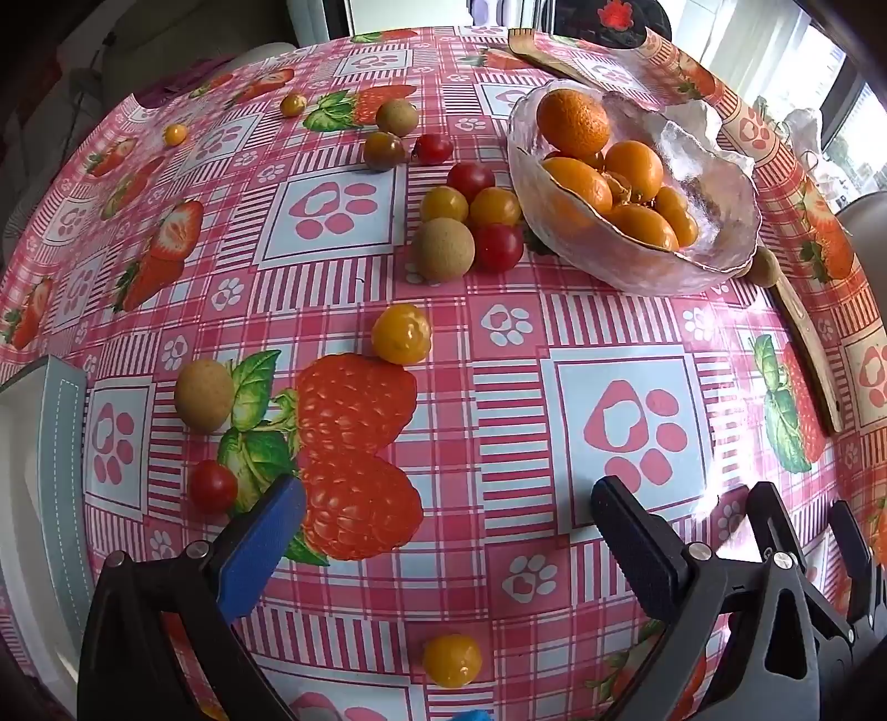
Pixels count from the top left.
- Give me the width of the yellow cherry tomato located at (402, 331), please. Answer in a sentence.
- From the image, the width of the yellow cherry tomato located at (402, 331) is estimated at 2.1 cm.
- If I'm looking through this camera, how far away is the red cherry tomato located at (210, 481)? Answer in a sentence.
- The camera's distance to the red cherry tomato located at (210, 481) comes out to 9.6 cm.
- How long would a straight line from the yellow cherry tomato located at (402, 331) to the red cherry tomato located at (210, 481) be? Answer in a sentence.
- The distance from the yellow cherry tomato located at (402, 331) to the red cherry tomato located at (210, 481) is 8.7 cm.
